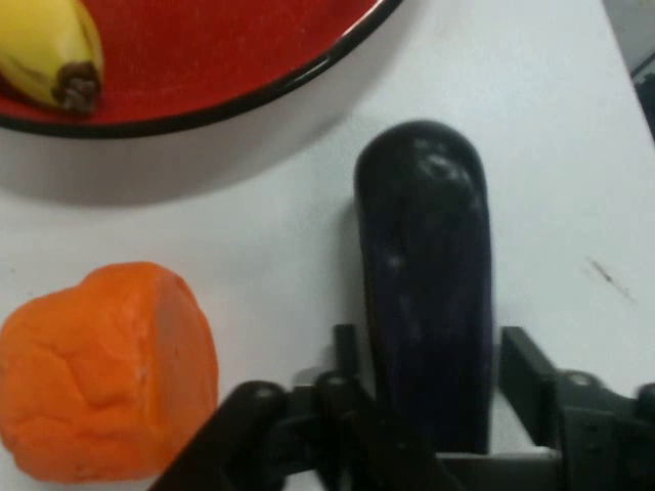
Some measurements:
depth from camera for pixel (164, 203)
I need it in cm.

22.5 cm.

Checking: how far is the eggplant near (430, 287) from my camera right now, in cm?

17.4 cm.

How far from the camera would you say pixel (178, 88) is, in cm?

22.1 cm.

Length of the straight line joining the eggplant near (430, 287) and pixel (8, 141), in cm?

16.3 cm.

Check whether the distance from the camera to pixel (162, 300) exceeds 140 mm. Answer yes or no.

Yes.

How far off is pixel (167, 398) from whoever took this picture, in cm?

16.8 cm.

